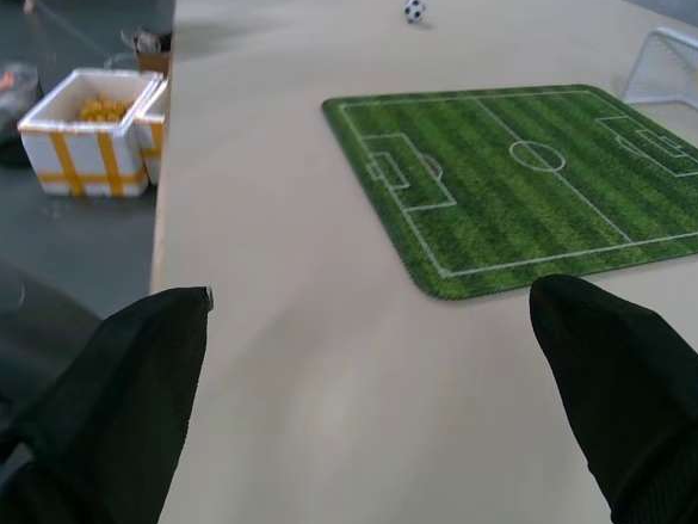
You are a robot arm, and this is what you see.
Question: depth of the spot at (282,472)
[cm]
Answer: roughly 13.7 cm

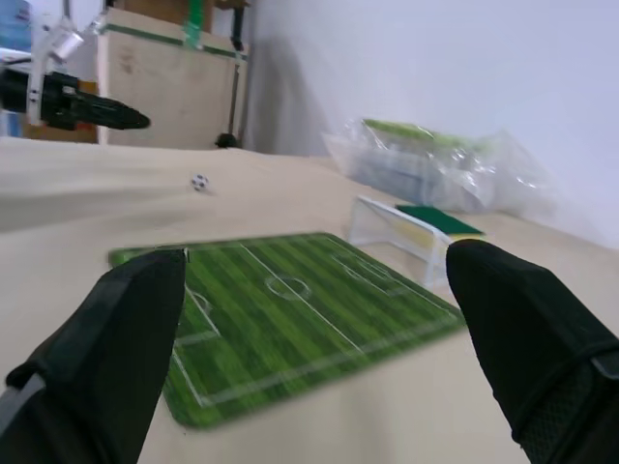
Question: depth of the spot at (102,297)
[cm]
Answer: roughly 6.9 cm

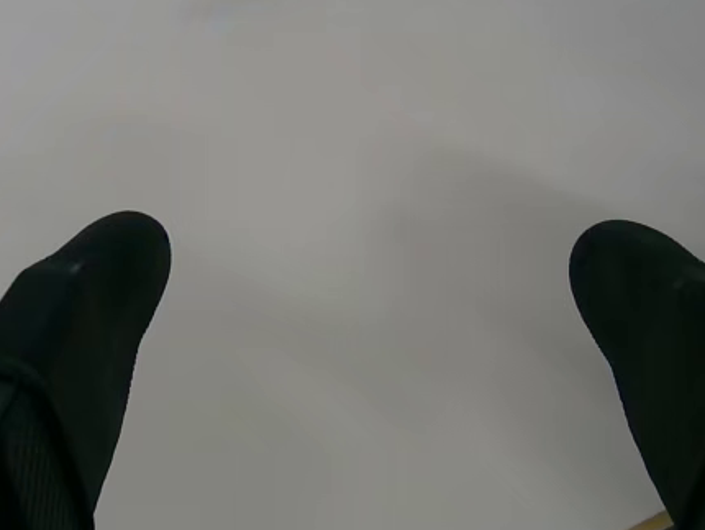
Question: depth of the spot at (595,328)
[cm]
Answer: roughly 10.1 cm

